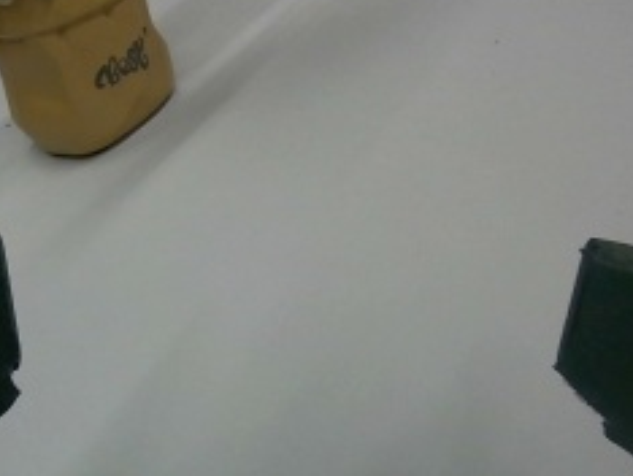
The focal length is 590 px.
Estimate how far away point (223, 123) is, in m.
0.279
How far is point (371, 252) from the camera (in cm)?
19.8
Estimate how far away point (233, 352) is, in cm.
18.1
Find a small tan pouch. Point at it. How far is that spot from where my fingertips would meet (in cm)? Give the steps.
Where the fingertips would meet: pixel (298, 294), depth ≈ 11.2 cm
Small tan pouch: pixel (77, 47), depth ≈ 25.1 cm
Forward = object depth - fingertip depth = 25.1 - 11.2 = 13.9 cm
Right of the fingertips ≈ -8.3 cm
Down from the fingertips ≈ -10.4 cm
Straight-line distance = √(forward² + right² + down²) = √(13.9² + (-8.3)² + (-10.4)²) = 19.2 cm
